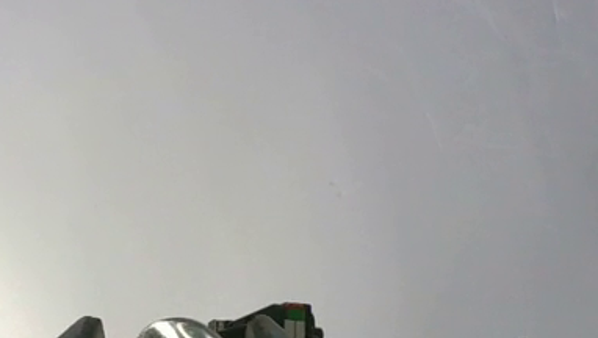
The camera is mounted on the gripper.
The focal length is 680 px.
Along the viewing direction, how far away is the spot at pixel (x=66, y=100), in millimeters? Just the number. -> 644
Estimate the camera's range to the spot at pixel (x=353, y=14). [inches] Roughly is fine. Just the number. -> 22
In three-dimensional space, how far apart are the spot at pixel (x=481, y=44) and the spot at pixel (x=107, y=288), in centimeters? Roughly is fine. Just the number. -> 42
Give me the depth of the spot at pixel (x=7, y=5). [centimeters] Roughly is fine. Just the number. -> 63
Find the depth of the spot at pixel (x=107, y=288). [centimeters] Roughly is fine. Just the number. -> 69
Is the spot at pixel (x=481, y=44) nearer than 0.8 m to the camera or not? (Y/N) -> Y.
